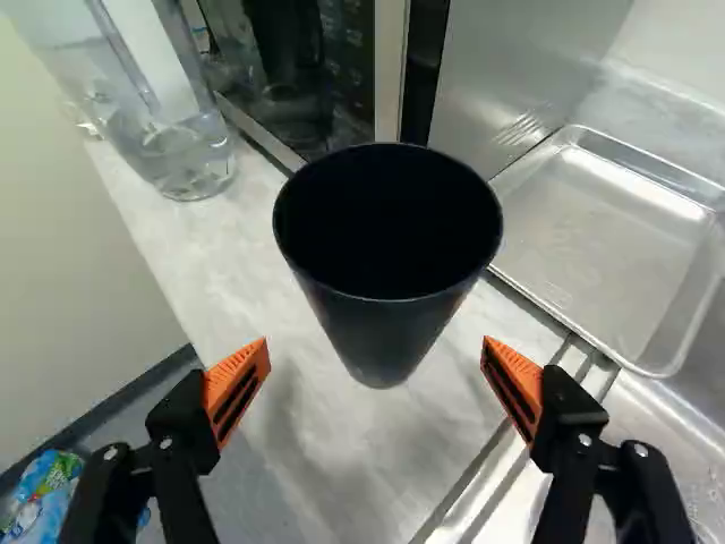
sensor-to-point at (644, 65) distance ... 34 cm
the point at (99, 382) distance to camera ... 94 cm
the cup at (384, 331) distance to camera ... 10 cm
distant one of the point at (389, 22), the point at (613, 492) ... the point at (389, 22)
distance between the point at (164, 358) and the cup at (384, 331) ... 132 cm
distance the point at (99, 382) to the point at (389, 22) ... 136 cm
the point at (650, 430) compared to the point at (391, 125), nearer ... the point at (391, 125)
